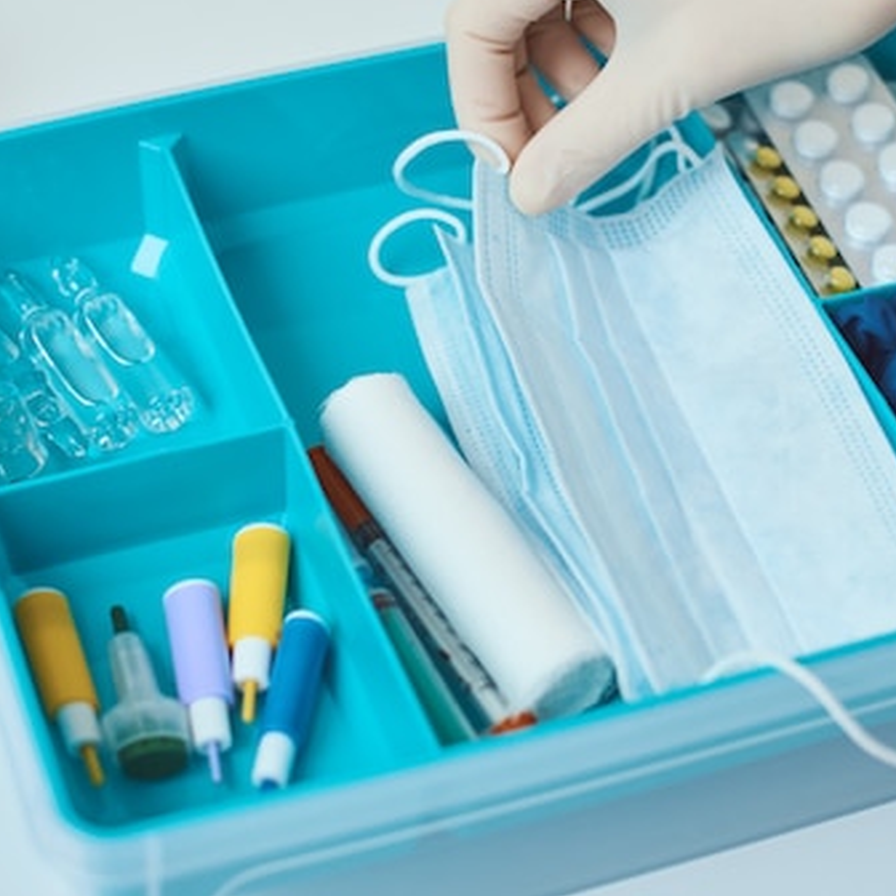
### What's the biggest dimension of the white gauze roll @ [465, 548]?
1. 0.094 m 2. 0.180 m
1.

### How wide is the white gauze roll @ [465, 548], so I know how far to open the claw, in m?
0.026 m

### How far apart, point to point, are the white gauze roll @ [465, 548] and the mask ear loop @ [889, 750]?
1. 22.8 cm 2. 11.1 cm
2.

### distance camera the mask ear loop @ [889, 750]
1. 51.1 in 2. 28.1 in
2.

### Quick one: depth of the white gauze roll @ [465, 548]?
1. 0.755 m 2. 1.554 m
1.

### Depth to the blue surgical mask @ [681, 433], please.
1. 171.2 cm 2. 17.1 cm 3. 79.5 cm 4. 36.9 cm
3.

